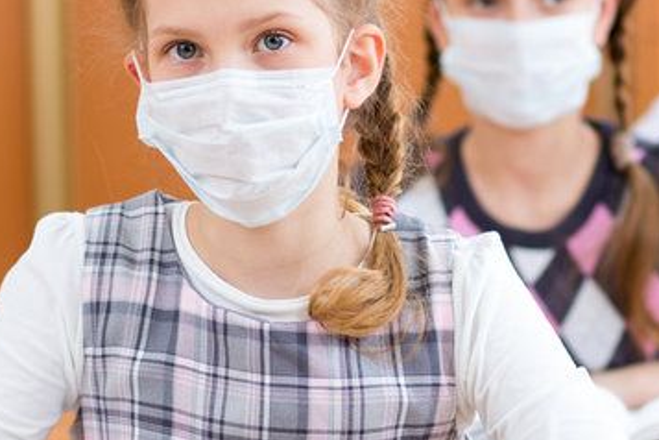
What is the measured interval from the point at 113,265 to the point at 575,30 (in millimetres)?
1017

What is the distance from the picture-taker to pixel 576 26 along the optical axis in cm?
258

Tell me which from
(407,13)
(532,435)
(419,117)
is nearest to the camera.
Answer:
(532,435)

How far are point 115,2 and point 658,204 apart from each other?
36.3 inches

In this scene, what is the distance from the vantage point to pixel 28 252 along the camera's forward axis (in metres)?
1.70

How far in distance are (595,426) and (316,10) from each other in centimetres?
35

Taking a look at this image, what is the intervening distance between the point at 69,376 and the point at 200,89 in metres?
0.23

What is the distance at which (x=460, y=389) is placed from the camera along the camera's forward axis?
1.65m

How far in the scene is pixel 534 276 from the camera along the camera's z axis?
250cm

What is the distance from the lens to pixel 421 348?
165 centimetres

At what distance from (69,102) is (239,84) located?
13.5ft

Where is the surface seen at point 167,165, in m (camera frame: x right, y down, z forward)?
(-0.12, -0.04, 1.75)

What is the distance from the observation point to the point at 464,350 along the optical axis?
1.64 metres

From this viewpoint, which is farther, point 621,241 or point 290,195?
point 621,241

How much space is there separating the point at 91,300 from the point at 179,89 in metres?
0.17

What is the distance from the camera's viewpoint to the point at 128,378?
5.45 feet

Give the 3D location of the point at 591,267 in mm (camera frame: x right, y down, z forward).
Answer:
(286, 52, 2509)

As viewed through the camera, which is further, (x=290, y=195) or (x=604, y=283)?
(x=604, y=283)

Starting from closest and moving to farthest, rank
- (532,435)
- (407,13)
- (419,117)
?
1. (532,435)
2. (407,13)
3. (419,117)

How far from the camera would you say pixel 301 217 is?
5.56 ft

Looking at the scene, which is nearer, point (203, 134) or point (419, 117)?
point (203, 134)

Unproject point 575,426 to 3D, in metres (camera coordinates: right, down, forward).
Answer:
(0.17, 0.14, 1.57)

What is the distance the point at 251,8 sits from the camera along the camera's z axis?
1.60m
